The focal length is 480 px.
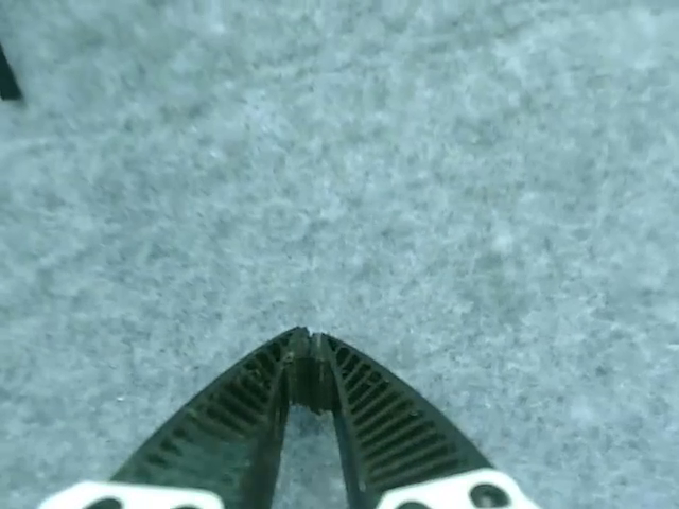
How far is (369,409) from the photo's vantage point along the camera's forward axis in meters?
0.095

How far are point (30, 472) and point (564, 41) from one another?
0.187 meters

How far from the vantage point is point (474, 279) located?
127 mm

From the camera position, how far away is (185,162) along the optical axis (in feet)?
0.435

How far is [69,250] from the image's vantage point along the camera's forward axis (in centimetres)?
13.4

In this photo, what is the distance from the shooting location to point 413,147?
0.128 meters

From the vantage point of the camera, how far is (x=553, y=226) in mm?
126

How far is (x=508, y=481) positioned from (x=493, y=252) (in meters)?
0.064

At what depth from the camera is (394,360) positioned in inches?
5.05

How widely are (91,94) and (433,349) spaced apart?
11.8 centimetres

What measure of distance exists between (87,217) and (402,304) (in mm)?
91

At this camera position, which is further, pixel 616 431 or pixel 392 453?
pixel 616 431

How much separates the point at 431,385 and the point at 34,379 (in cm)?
11.0

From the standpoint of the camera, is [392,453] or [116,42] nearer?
[392,453]

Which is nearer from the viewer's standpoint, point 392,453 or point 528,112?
point 392,453

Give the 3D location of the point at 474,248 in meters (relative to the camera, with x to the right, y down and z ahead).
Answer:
(0.033, -0.002, 0.127)

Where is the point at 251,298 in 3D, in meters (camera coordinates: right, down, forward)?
(-0.027, 0.012, 0.131)

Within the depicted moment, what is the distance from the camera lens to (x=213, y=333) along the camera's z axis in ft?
0.430

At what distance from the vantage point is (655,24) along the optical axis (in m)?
0.125

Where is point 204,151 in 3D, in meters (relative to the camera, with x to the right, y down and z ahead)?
(-0.040, -0.029, 0.132)

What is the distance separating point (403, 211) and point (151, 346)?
0.257ft
